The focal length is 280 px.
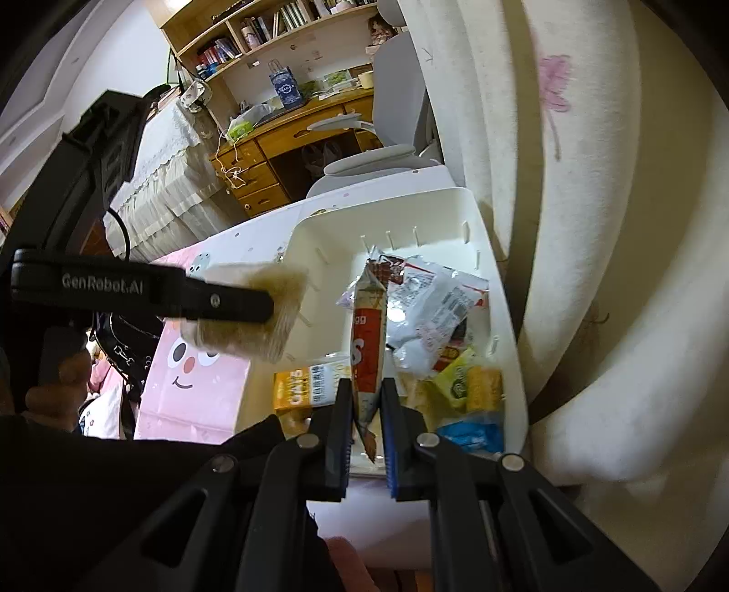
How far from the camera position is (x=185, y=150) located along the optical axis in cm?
117.0

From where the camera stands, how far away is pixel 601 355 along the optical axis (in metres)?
0.188

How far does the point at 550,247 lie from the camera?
14.8 centimetres

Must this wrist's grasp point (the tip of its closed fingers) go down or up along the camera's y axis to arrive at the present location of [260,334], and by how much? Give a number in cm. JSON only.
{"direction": "up", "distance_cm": 2.6}

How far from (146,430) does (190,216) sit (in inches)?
61.13

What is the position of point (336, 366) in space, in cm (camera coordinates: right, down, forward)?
(-2.8, 4.9, 26.1)

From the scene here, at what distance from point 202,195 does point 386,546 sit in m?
1.787

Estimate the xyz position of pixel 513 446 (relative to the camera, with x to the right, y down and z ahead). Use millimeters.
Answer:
(118, 106, 183)

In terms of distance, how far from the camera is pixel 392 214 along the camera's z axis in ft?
1.218

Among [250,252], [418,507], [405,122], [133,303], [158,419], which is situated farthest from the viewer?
[405,122]

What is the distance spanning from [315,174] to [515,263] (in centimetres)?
168.2

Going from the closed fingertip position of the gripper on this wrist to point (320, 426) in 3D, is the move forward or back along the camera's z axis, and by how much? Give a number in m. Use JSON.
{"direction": "back", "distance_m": 0.039}

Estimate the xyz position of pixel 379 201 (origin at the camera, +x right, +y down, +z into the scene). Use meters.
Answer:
(0.018, -0.154, 0.357)

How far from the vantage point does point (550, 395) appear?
25.7 cm

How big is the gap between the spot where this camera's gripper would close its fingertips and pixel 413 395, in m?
0.121

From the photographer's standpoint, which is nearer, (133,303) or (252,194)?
(133,303)

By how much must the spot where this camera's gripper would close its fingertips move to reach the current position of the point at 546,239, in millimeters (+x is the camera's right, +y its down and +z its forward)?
(116, -85, 19)

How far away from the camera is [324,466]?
7.2cm

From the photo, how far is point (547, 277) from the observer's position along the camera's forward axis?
0.164 m

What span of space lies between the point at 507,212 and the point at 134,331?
953 millimetres

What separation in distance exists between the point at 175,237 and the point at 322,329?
1.867m

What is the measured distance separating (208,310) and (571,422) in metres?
0.230

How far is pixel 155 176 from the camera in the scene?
1276mm

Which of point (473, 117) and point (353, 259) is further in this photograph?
point (353, 259)

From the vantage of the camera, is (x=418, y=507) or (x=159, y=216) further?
(x=159, y=216)

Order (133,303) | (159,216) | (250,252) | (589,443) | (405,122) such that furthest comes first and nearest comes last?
1. (159,216)
2. (405,122)
3. (250,252)
4. (589,443)
5. (133,303)

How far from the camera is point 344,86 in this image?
1.144 metres
